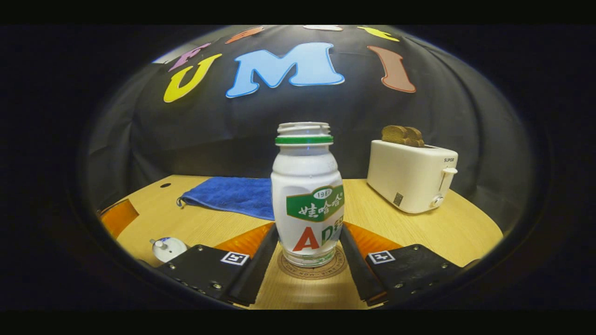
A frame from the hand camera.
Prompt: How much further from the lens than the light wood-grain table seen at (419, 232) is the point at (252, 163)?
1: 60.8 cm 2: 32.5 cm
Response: 2

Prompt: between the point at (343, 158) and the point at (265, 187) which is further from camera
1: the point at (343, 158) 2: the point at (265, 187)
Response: 1

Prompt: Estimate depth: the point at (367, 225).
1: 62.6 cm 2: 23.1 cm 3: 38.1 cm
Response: 2

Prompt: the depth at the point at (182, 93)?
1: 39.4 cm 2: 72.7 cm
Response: 1

